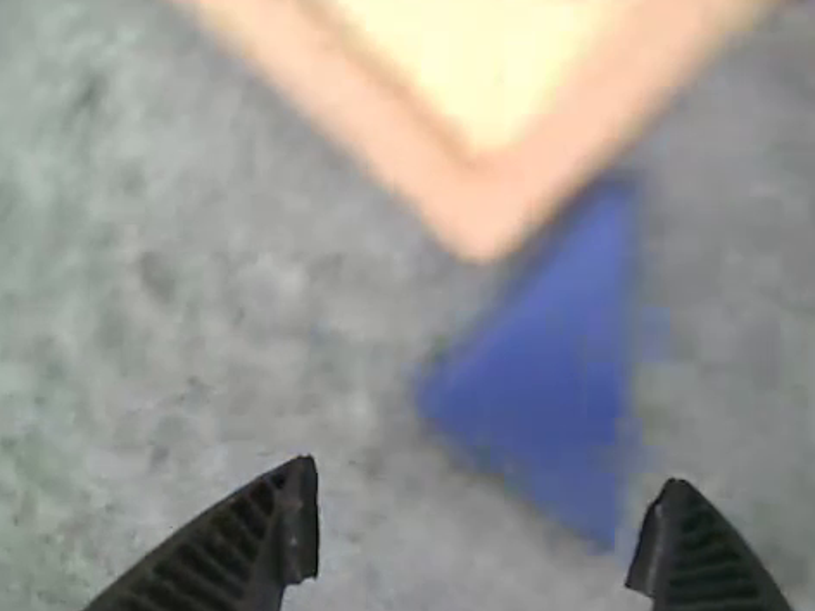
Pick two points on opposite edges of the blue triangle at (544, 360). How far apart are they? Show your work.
Real size: about 3.1 cm
Edge pixels: (445, 358), (630, 363)
Size in the image = sqrt((630 - 445)^2 + (363 - 358)^2) = 185 px
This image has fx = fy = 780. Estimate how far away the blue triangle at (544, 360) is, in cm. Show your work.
Distance = focal length * real size / size in the image = 780 * 3.1 / 185 = 13.1 cm
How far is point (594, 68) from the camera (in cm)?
10.8
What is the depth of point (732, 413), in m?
0.142
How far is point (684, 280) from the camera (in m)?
0.131
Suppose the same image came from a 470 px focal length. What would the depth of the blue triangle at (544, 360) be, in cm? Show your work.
Distance = focal length * real size / size in the image = 470 * 3.1 / 185 = 7.9 cm
